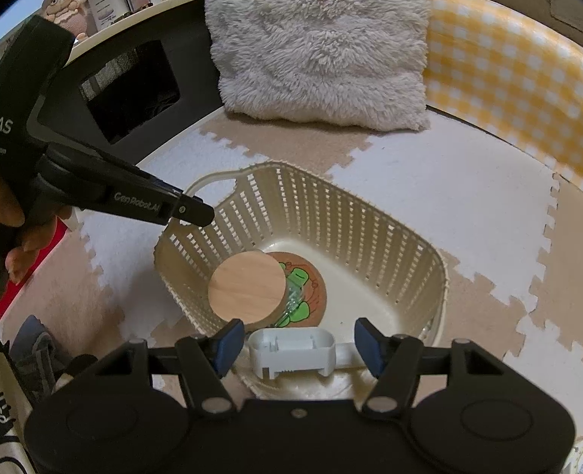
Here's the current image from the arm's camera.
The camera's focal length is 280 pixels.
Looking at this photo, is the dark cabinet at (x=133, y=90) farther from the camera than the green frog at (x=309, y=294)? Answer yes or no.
yes

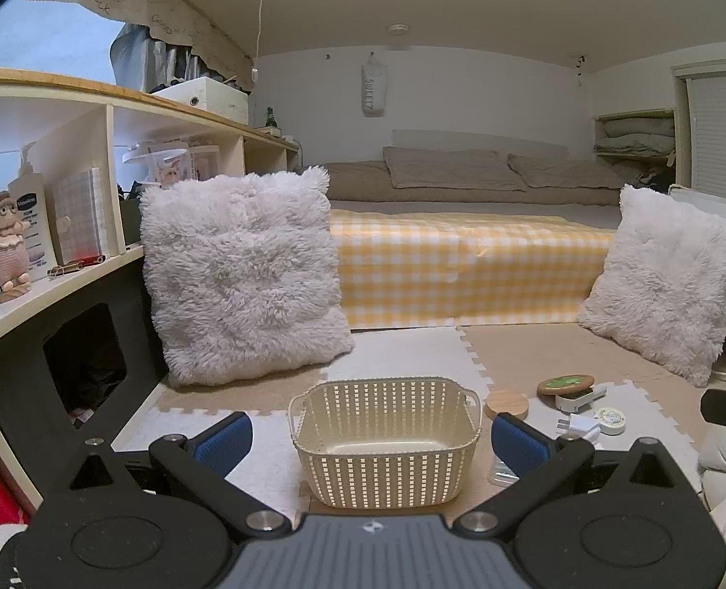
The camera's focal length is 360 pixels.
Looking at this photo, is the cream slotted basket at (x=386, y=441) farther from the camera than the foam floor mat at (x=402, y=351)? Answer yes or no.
no

